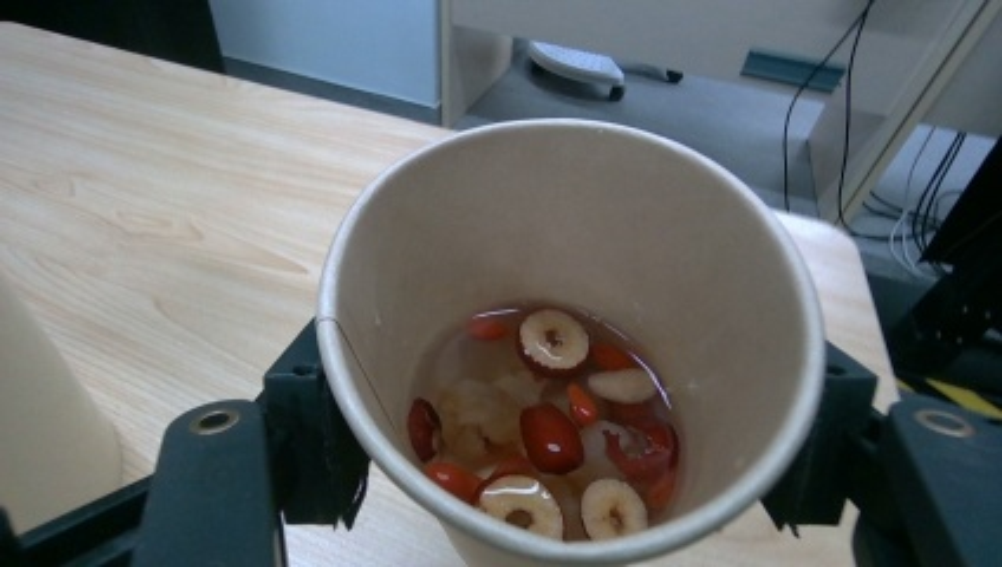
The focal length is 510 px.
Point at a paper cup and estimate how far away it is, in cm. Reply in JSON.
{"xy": [563, 220], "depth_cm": 11.8}
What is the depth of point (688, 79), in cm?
206.9
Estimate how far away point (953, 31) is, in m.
1.056
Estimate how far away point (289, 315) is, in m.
0.262
